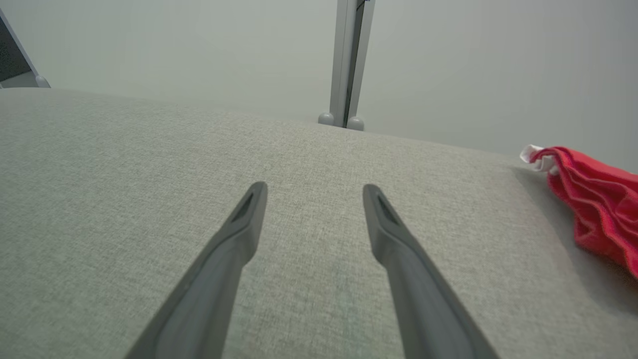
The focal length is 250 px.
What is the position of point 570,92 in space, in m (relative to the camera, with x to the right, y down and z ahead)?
(0.458, -0.151, 0.413)

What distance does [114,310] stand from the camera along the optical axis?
0.114 metres

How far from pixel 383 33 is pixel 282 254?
1.489ft

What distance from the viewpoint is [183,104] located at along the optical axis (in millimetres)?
329

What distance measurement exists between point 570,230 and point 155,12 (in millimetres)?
766

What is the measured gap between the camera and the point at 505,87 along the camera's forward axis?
44.0 cm

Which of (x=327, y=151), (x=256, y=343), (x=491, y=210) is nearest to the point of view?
(x=256, y=343)

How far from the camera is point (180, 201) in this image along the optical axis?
0.171 m

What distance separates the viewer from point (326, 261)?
141mm

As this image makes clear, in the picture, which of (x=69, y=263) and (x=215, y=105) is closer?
(x=69, y=263)

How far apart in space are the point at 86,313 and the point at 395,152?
0.255 m

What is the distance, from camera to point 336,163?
0.725 ft

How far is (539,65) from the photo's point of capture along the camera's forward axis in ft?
1.327

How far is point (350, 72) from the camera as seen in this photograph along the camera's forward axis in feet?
1.680

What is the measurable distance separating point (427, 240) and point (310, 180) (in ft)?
0.314

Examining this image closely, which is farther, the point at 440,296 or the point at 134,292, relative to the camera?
the point at 134,292

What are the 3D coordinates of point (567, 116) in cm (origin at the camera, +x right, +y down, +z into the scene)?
(47.5, -11.2, 43.7)

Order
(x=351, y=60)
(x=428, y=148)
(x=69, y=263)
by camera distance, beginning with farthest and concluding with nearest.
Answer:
(x=351, y=60)
(x=428, y=148)
(x=69, y=263)

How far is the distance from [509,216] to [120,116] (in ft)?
1.343

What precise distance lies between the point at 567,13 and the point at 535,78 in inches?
4.04

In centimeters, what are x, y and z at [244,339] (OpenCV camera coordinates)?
(-3.4, 7.5, 10.9)

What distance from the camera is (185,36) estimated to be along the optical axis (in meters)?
0.537

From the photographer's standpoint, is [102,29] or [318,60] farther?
[102,29]
